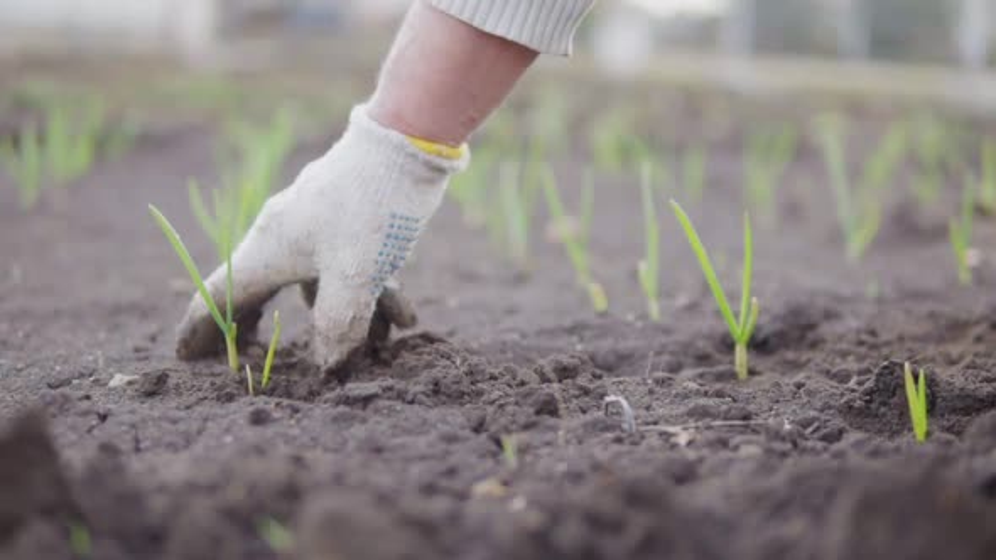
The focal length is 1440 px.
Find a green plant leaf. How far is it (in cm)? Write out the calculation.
Location: (706, 269)
Edges: (674, 201), (738, 338)
Size in the image = √((738 − 674)² + (338 − 201)²) = 151 px
True size ≈ 7.9 cm
Distance from the camera = focal length × true size ÷ size in the image = 1440 × 7.9 ÷ 151 = 75.3 cm
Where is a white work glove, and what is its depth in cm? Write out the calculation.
Location: (333, 242)
Edges: (181, 356), (465, 147)
Size in the image = √((465 − 181)² + (356 − 147)²) = 353 px
True size ≈ 18.6 cm
Distance from the camera = focal length × true size ÷ size in the image = 1440 × 18.6 ÷ 353 = 75.9 cm
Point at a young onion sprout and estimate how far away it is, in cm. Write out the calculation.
Location: (745, 302)
Edges: (674, 201), (748, 373)
Size in the image = √((748 − 674)² + (373 − 201)²) = 187 px
True size ≈ 10.3 cm
Distance from the camera = focal length × true size ÷ size in the image = 1440 × 10.3 ÷ 187 = 79.3 cm
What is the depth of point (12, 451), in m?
0.57
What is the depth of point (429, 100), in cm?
72.2
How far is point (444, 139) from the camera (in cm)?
74.3
